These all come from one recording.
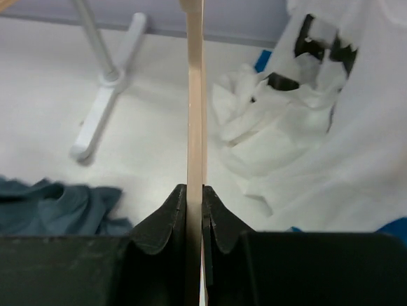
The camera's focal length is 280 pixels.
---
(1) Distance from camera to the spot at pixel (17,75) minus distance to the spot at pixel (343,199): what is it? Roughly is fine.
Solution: about 353 mm
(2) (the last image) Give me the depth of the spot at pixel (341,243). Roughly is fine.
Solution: about 34 mm
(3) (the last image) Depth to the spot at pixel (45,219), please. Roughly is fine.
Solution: about 387 mm
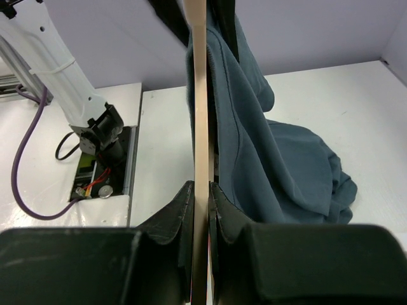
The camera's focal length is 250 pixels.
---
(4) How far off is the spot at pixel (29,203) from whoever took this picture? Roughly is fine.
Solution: about 524 mm
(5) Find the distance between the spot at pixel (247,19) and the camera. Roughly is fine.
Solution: about 641 mm
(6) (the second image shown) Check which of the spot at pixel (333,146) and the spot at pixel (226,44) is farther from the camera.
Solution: the spot at pixel (333,146)
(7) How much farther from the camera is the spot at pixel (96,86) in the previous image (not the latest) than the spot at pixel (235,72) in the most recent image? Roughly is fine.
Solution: 398 mm
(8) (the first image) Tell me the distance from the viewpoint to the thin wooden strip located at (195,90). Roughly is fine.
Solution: about 138 mm
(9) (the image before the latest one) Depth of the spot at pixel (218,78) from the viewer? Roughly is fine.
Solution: about 582 mm
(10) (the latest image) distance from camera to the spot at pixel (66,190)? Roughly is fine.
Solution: about 537 mm
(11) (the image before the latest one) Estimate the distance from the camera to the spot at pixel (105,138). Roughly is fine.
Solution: about 534 mm
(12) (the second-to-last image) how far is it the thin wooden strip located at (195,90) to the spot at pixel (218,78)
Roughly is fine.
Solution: about 463 mm
